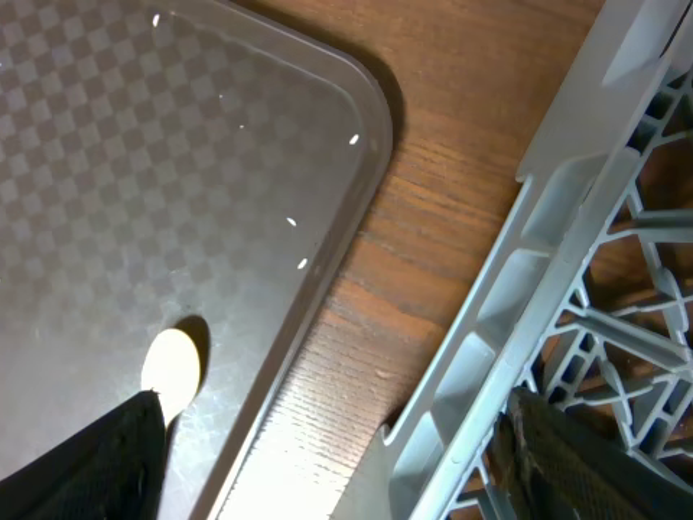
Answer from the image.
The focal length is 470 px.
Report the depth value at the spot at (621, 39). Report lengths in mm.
199

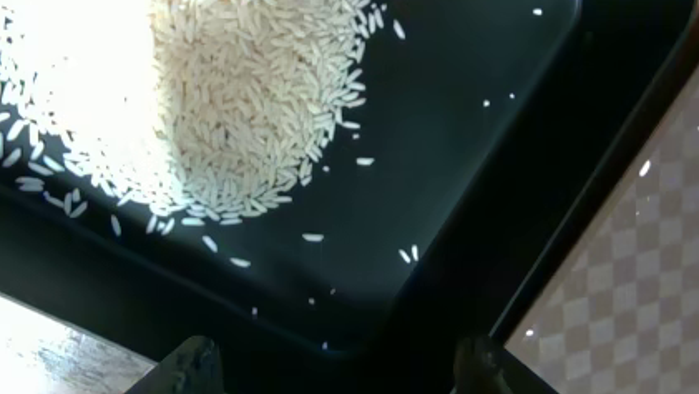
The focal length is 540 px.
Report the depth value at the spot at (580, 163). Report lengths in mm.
173

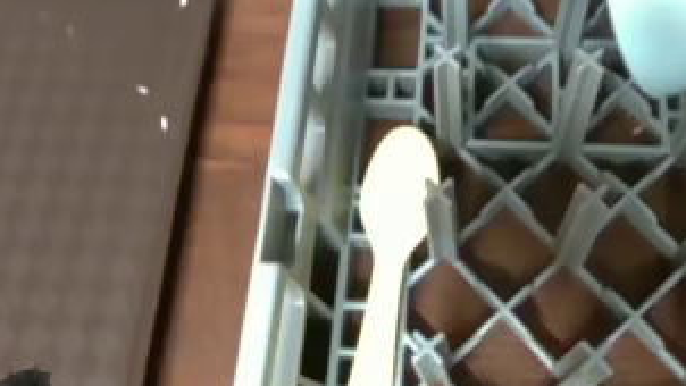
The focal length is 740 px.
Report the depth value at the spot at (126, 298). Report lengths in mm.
357

